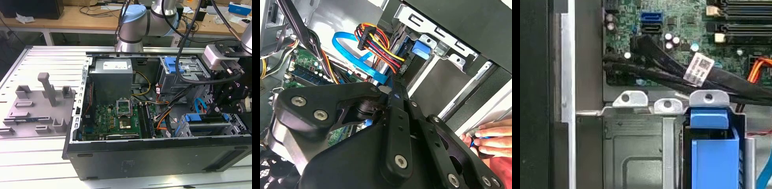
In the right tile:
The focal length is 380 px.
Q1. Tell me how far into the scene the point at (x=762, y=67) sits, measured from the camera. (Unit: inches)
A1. Around 10.9in.

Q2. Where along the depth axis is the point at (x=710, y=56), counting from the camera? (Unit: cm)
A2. Around 30.3cm.

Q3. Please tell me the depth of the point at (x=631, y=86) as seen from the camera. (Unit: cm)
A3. Around 31.6cm.

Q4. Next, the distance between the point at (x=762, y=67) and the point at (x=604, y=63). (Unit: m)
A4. Around 0.119m.

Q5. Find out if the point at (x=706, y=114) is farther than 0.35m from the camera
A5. No.

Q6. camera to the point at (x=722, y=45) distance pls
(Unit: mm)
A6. Around 301mm.

